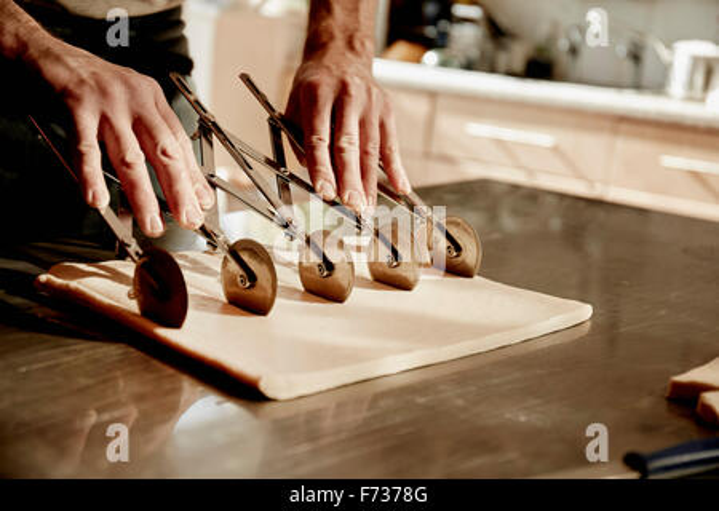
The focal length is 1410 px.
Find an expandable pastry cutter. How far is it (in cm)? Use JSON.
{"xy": [384, 256], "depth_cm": 97.2}
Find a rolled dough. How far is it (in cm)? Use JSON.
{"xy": [320, 324], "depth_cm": 88.4}
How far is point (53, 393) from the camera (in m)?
0.774
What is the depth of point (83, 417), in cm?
74.9
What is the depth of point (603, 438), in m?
0.762
